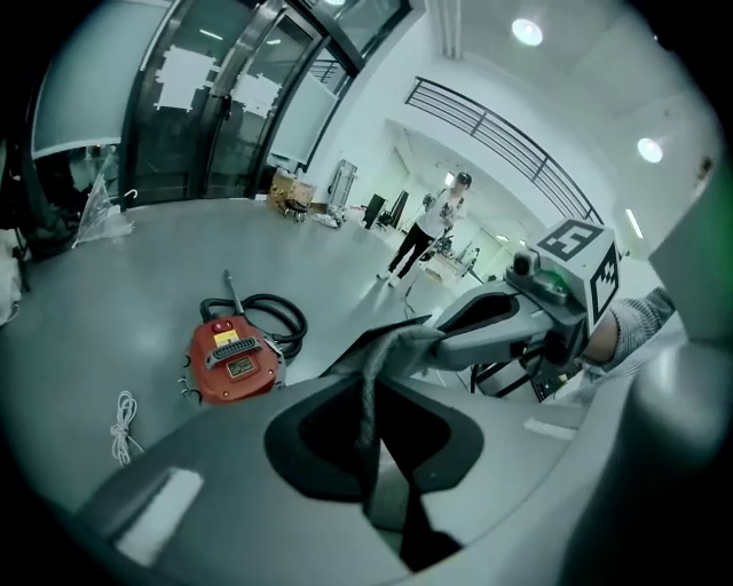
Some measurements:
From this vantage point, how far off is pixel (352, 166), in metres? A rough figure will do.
About 3.2m.

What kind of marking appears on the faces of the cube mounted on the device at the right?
The faces bear black-and-white square marker patterns.

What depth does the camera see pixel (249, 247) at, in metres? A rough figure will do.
About 1.3m.

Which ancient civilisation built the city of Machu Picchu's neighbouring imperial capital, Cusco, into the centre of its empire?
The Inca

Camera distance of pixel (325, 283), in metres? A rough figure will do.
About 1.6m.

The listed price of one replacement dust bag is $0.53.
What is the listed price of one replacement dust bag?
$0.53

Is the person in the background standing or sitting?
Standing

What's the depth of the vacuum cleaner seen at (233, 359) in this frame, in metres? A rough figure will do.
About 0.3m.

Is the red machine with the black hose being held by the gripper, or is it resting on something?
Resting on the floor

